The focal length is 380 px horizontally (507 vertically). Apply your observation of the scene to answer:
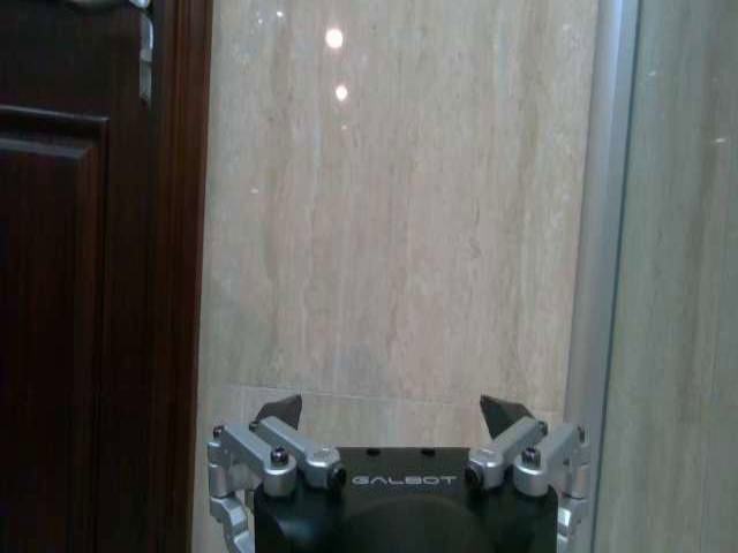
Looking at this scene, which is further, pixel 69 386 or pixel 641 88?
pixel 69 386

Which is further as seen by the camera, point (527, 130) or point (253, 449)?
point (527, 130)

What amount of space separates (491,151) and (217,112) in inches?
14.75

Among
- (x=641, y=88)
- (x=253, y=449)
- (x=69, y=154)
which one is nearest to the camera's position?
(x=253, y=449)

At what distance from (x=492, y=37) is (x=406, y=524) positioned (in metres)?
0.53

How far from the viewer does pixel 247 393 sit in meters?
0.51

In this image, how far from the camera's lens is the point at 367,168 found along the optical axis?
0.51 meters

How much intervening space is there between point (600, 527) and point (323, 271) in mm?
488

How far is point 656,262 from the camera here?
548 mm

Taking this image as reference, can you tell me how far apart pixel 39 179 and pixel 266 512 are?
2.253 ft

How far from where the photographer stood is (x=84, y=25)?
569 mm

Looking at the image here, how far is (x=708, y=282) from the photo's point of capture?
561 mm

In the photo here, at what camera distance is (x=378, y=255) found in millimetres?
516

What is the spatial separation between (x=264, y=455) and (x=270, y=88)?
0.44 m

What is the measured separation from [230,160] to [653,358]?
648mm

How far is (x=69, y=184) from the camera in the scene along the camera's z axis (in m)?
0.58

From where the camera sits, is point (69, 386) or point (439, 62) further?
point (69, 386)

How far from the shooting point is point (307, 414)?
517mm

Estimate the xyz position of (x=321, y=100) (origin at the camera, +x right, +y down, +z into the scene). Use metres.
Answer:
(-0.070, -0.182, 0.500)

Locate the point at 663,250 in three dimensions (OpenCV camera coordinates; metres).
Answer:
(0.431, -0.034, 0.550)

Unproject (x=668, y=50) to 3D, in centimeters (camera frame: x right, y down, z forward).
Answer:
(41.2, -24.2, 51.9)

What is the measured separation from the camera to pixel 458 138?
1.698 feet

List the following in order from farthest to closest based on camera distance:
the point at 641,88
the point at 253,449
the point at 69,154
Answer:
the point at 69,154
the point at 641,88
the point at 253,449
